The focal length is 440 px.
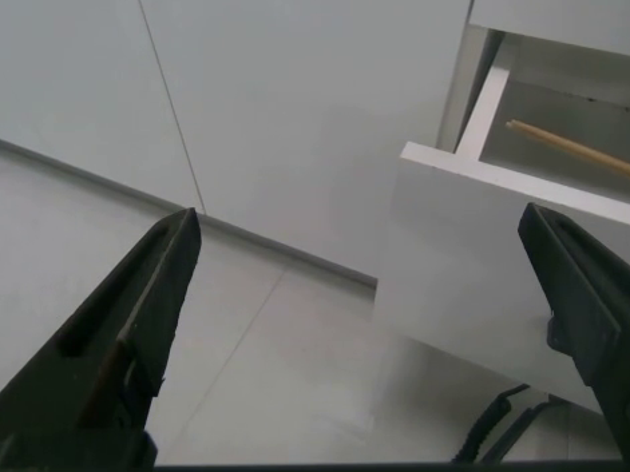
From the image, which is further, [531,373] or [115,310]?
[531,373]

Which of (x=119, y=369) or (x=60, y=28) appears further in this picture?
(x=60, y=28)

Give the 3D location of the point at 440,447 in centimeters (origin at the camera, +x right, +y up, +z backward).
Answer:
(17.3, -29.0, -58.9)

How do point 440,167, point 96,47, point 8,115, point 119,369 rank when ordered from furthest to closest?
point 8,115 > point 96,47 > point 440,167 > point 119,369

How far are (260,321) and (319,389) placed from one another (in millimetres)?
148

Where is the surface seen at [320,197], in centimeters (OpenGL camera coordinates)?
(0.7, 5.2, -58.0)

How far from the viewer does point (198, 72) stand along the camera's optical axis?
527 mm

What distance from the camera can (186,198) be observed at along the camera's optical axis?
28.65 inches

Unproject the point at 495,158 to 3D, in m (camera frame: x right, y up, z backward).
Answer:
(0.217, 0.094, -0.517)

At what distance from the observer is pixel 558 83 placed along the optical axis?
57.7cm

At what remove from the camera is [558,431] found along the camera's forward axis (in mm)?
603

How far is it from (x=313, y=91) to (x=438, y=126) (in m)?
0.138

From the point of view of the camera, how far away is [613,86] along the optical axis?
54.9 cm

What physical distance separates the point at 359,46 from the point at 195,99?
24.1 cm

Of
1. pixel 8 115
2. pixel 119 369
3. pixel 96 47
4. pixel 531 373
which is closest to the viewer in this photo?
pixel 119 369

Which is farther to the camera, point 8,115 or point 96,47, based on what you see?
point 8,115

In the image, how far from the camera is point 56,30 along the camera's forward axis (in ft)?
1.942

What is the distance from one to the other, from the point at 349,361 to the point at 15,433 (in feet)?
2.081

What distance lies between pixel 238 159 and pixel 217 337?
29.1 centimetres

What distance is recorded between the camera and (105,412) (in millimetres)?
74

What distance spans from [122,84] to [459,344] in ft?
1.788

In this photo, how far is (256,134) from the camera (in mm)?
553

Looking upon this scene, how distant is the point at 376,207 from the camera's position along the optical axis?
1.802ft
